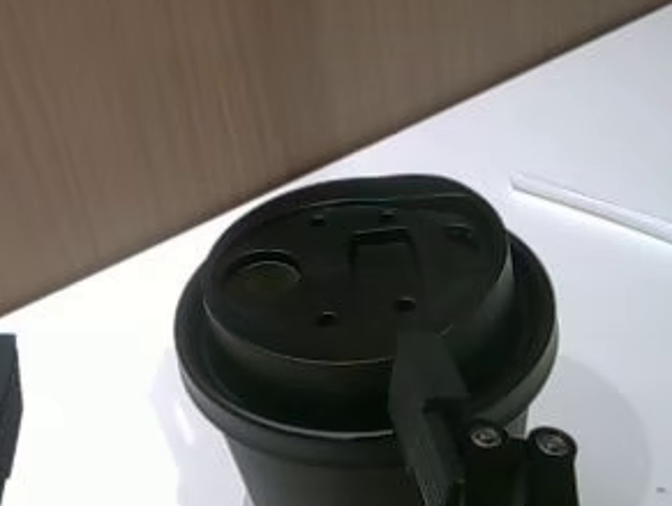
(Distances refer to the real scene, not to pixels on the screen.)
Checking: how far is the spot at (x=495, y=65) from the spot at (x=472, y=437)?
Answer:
~38.3 centimeters.
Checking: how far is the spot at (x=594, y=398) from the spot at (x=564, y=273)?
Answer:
~6.7 centimeters.
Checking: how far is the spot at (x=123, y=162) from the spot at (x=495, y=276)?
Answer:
~23.5 centimeters.
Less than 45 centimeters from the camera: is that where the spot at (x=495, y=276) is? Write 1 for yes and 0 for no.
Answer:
1
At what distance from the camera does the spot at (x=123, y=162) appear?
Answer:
~39.7 centimeters.
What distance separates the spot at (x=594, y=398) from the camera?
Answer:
~32.4 centimeters.
